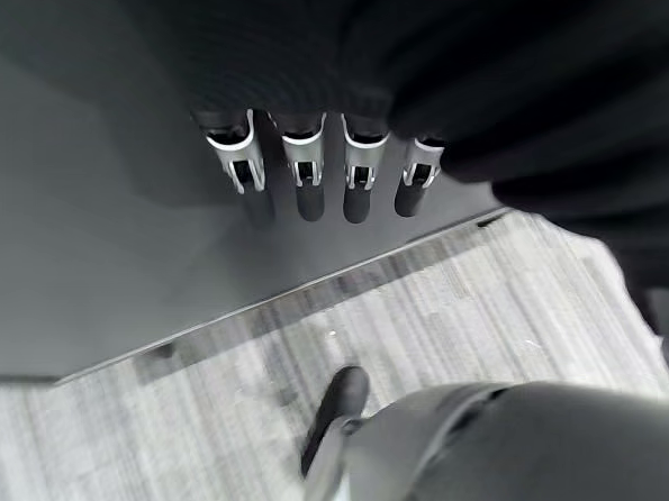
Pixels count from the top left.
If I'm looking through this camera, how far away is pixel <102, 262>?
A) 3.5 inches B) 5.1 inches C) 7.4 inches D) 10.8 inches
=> C
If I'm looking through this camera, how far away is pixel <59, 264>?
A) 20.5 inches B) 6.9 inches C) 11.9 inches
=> B
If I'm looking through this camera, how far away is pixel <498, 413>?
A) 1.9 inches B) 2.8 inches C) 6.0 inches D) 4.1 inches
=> D
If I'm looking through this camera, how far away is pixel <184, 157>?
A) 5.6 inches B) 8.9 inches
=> A
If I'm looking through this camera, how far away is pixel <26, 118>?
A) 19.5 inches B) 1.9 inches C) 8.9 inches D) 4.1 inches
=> D
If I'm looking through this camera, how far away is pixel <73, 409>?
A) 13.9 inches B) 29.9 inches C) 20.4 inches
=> C
